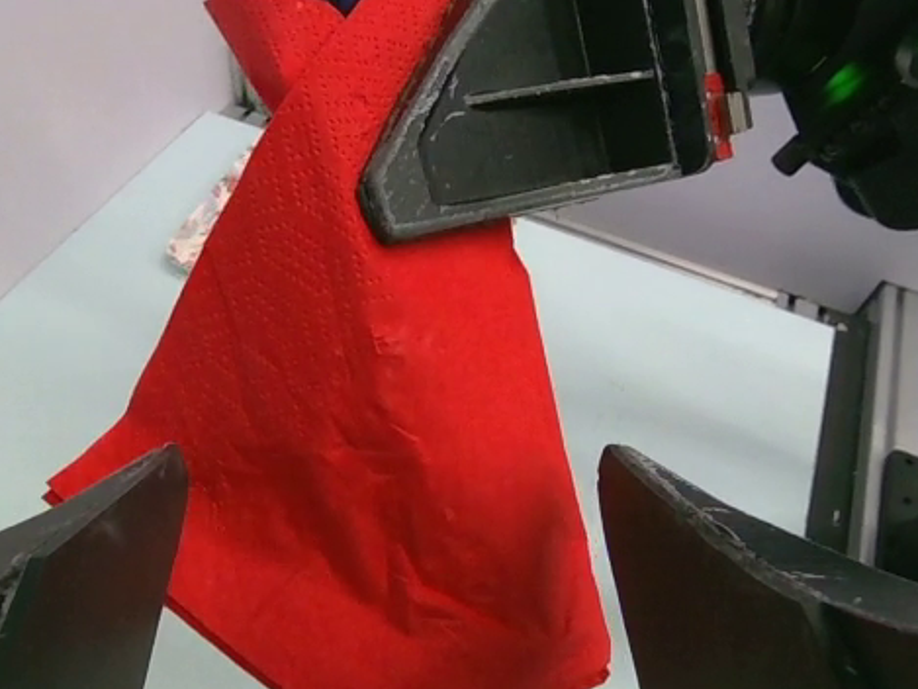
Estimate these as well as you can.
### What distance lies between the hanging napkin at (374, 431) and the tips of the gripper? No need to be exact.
1 cm

